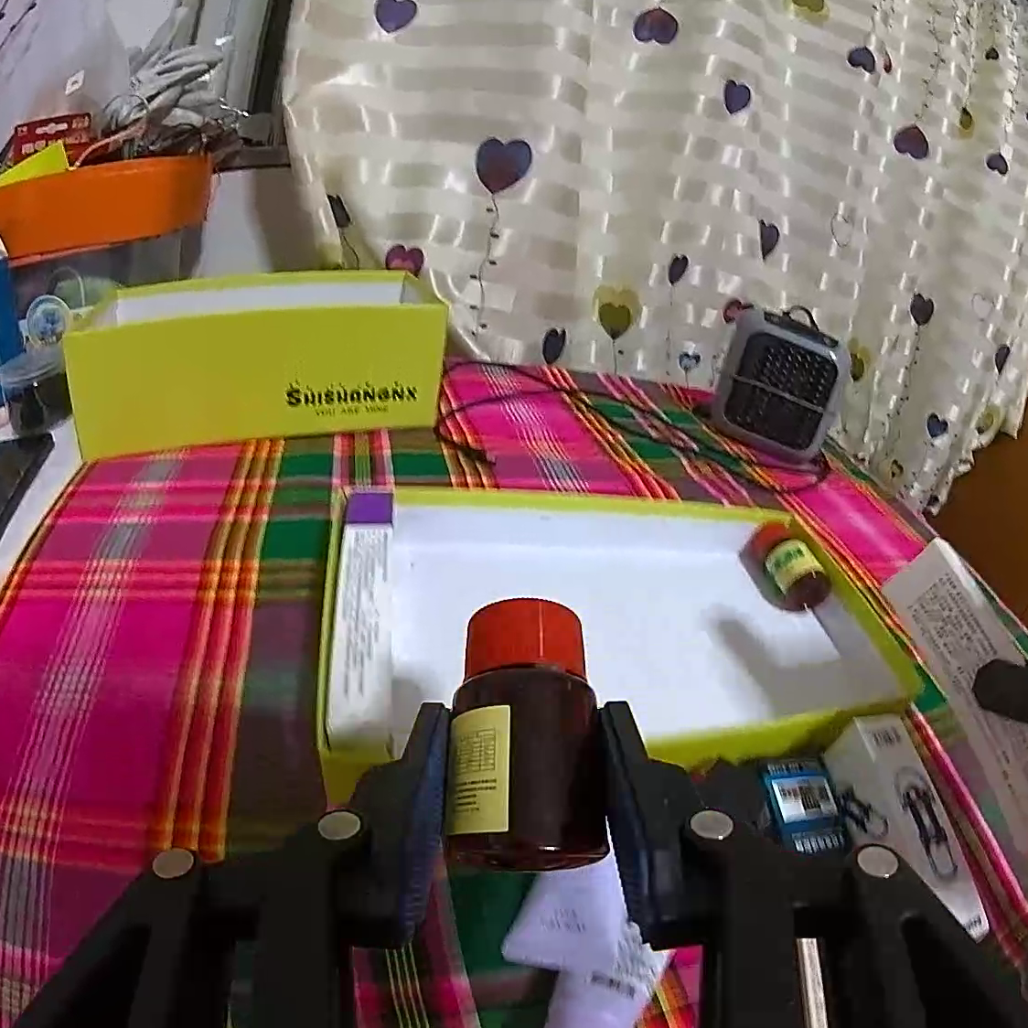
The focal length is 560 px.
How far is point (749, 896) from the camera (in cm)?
6.1
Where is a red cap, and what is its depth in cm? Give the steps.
Pixel: (522, 628)
Endpoints: (467, 639), (581, 638)
Size in the image = √((581 - 467)² + (639 - 638)²) = 114 px
True size ≈ 2.5 cm
Distance from the camera = focal length × true size / size in the image = 560 × 2.5 / 114 = 12.3 cm
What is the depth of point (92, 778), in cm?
15.7
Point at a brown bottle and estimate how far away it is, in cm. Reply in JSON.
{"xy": [528, 765], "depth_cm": 10.1}
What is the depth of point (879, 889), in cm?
5.7
